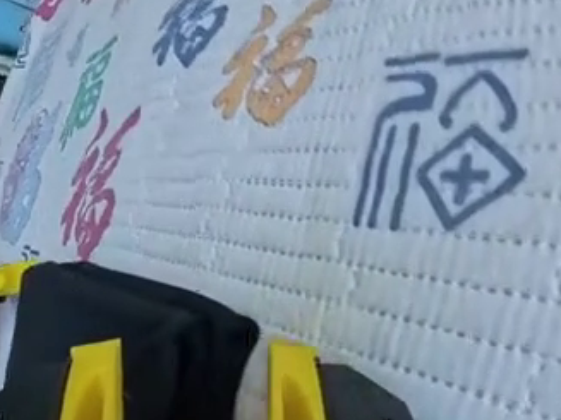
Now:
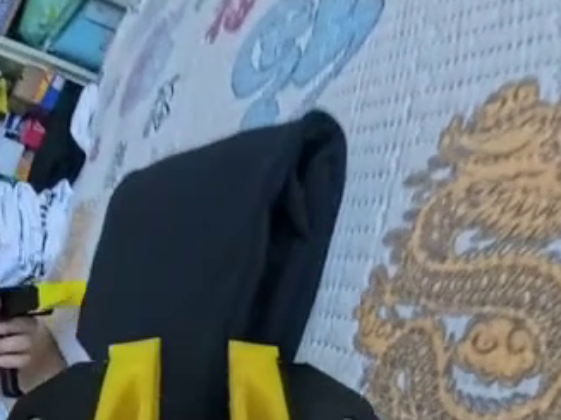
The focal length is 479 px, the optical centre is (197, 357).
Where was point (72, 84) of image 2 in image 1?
out of view
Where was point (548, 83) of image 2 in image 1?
out of view
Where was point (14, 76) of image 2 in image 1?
out of view
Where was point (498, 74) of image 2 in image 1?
out of view
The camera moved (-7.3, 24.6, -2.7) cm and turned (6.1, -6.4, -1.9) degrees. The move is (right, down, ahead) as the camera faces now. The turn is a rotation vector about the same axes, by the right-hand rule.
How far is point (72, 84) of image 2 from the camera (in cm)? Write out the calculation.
Same point in image 1: out of view, so can't triangulate
Estimated depth ~ 220.5 cm
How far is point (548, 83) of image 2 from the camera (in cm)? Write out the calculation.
Same point in image 1: out of view, so can't triangulate
Estimated depth ~ 12.8 cm
